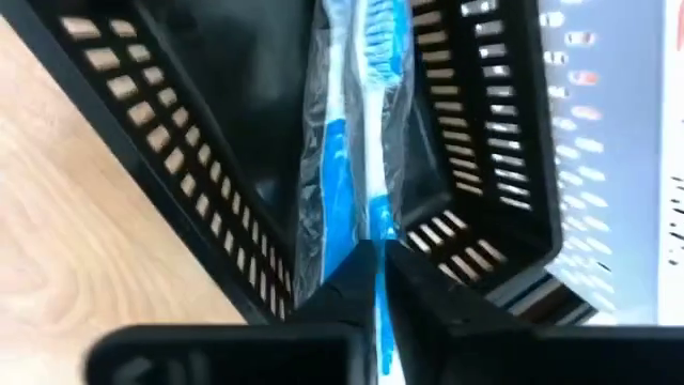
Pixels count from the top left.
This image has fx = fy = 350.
Q1. After a 3 centimeters push forward along its pointing axis, is the end effector still shy of the black basket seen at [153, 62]? (Y/N)
A1. N.

Q2. teleop check: sideways distance from claw to the black basket (centimetres)?
A2. left by 6.7

